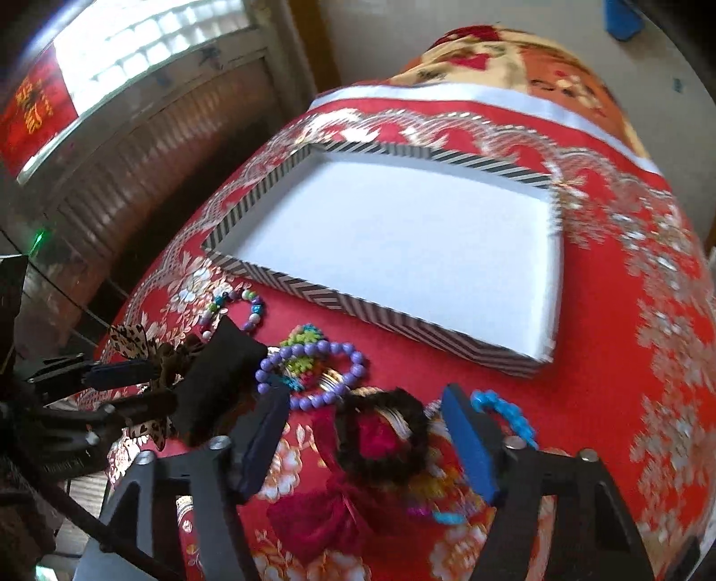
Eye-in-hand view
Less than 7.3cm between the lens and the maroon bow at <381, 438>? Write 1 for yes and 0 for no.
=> 0
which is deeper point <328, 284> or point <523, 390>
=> point <328, 284>
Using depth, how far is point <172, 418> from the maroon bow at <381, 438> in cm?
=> 16.8cm
